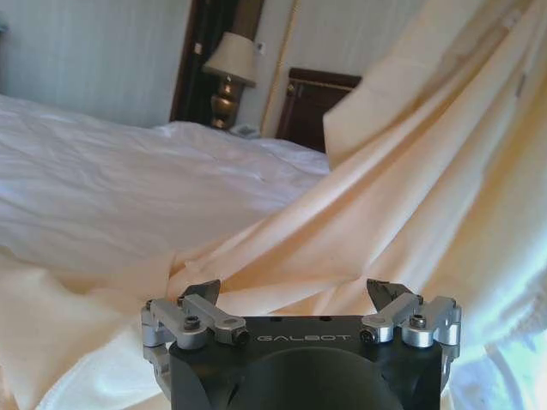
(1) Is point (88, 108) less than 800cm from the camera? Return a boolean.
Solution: true
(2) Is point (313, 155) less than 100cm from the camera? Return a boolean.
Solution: false
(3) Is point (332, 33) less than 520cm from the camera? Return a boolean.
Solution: true
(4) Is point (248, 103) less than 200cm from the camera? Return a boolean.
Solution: false
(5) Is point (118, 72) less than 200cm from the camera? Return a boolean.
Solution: false
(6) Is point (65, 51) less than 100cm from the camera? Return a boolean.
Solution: false
